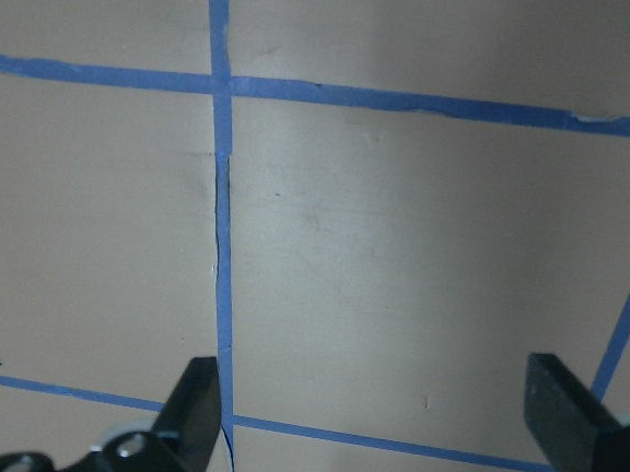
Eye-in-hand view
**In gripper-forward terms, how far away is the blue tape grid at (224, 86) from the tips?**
I'd say 12.6cm.

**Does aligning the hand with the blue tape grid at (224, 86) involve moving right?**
no

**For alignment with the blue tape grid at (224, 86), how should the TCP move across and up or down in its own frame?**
It's 7.1cm to the left and 9.6cm up.

